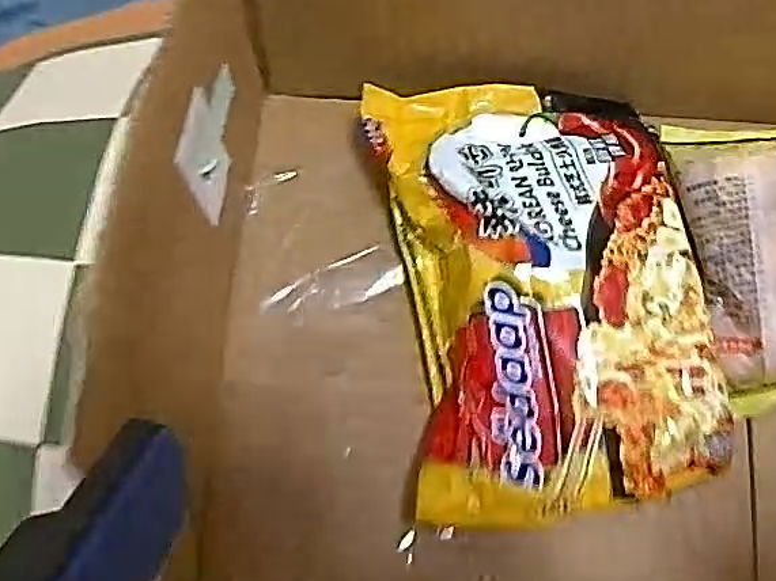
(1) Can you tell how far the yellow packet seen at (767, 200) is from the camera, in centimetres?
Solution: I'd estimate 29.6 cm.
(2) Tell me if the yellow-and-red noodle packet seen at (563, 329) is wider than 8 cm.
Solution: Yes
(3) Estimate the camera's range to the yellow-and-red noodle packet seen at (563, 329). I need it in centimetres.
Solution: 26.5 cm.
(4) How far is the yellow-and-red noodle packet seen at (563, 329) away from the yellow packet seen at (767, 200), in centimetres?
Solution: Just about 9.4 cm.
